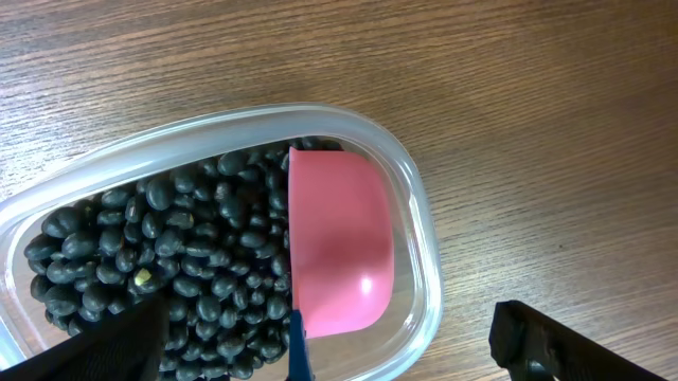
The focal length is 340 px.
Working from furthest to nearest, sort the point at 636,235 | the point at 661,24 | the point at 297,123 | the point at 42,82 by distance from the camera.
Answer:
the point at 636,235 > the point at 661,24 > the point at 42,82 > the point at 297,123

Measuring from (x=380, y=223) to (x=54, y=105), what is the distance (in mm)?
167

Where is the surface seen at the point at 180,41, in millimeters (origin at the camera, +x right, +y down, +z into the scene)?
(-75, -71, 165)

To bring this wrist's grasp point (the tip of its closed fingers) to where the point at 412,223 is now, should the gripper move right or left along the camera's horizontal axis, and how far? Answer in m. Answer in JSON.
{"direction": "right", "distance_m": 0.029}

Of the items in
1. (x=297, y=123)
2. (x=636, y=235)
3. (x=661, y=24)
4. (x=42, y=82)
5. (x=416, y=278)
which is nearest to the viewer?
(x=297, y=123)

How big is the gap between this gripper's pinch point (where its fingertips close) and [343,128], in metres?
0.058

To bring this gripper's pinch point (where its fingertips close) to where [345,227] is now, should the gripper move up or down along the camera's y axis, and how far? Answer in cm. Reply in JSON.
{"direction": "up", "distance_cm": 2.2}

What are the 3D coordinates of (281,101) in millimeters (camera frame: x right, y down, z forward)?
(-28, -46, 177)

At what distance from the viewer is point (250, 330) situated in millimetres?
149

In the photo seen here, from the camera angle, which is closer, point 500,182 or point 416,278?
point 416,278

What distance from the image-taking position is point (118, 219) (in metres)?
0.122

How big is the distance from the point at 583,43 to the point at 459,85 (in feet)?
0.244

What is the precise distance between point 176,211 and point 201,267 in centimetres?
2.4

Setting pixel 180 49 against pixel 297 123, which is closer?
pixel 297 123

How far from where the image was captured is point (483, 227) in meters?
0.212

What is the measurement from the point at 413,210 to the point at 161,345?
0.290 ft

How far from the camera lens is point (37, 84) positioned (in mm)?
162

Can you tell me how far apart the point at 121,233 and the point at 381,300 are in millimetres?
98

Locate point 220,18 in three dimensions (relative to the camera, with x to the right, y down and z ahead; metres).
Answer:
(-0.055, -0.082, 0.164)

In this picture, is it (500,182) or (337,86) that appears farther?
(500,182)

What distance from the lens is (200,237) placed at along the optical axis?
13.2 cm

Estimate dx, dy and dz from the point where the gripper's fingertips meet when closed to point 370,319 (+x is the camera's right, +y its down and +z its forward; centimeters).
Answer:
(1.3, 1.4, 3.6)

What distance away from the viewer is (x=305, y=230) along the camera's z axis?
12.2 cm

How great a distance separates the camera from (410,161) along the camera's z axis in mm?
121

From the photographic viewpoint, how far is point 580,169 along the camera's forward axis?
21.0 centimetres

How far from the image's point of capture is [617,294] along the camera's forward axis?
240 millimetres

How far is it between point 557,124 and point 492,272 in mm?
99
